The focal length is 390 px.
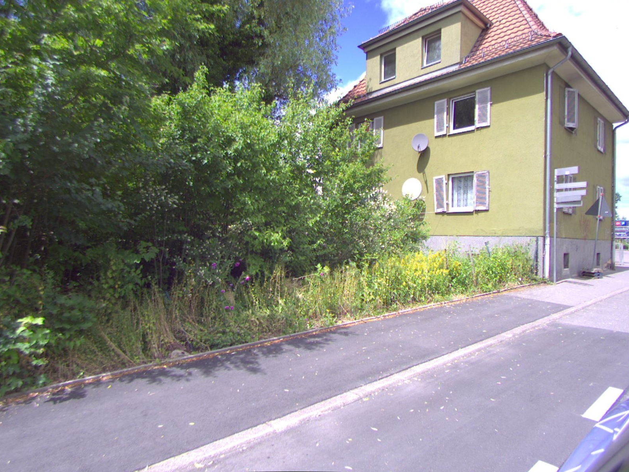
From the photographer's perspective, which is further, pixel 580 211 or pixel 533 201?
pixel 580 211

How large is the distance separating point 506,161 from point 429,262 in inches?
251

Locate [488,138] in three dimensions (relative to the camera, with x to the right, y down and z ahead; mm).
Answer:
(5847, -3180, 13477)

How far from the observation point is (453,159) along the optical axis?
14371 millimetres

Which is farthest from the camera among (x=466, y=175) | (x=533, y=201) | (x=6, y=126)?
(x=466, y=175)

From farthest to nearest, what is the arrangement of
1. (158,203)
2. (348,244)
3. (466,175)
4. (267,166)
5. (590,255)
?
(590,255) → (466,175) → (348,244) → (267,166) → (158,203)

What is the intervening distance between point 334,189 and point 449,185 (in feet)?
24.3

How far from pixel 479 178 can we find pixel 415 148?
2916mm

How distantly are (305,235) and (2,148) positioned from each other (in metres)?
5.29

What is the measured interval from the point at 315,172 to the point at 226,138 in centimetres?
174

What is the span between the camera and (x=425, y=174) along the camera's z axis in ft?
49.8

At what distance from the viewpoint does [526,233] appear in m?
12.6

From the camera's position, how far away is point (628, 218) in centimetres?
4639

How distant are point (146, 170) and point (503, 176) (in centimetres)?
1177

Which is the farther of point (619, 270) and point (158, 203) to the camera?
point (619, 270)

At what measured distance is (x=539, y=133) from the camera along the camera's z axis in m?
12.4

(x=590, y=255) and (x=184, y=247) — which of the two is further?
(x=590, y=255)

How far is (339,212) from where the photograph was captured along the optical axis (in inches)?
382

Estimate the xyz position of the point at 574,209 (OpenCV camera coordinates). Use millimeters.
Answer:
(8969, -883, 14015)

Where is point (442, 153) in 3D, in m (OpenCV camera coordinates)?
(4.70, -2.94, 14.70)

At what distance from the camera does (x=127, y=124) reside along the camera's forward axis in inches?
194

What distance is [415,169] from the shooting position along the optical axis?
15518mm

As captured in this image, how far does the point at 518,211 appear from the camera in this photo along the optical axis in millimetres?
12785
